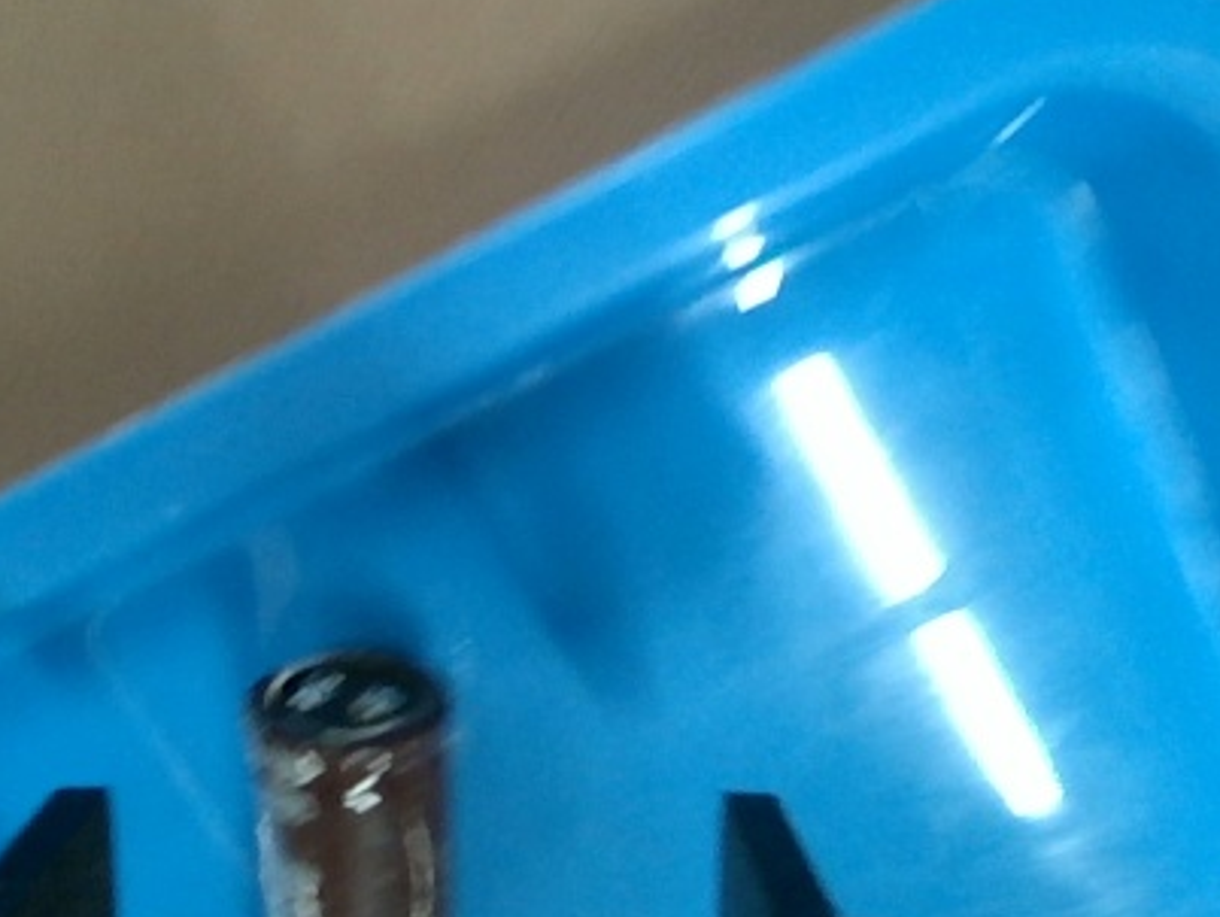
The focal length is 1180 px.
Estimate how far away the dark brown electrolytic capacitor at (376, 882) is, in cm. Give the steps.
Physical span ≈ 2.7 cm
Edge pixels: (263, 885), (448, 881)
Apparent span = √((448 - 263)² + (885 - 881)²) = 185 px
Distance = focal length × physical span / apparent span = 1180 × 2.7 / 185 = 17.2 cm
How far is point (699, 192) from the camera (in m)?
0.130
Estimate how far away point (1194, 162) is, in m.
0.137
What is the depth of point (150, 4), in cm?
15.8
